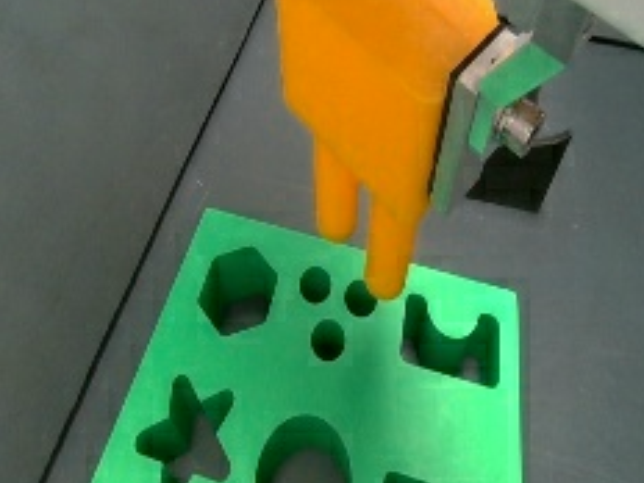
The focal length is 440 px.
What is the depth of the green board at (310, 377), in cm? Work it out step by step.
Real size ≈ 23.3 cm
Edge pixels: (137, 377), (517, 377)
Apparent size = 517 − 137 = 380 px
Depth = focal length × real size ÷ apparent size = 440 × 23.3 ÷ 380 = 27.0 cm
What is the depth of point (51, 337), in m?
0.293
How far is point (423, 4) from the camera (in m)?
0.127
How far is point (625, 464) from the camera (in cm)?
29.2
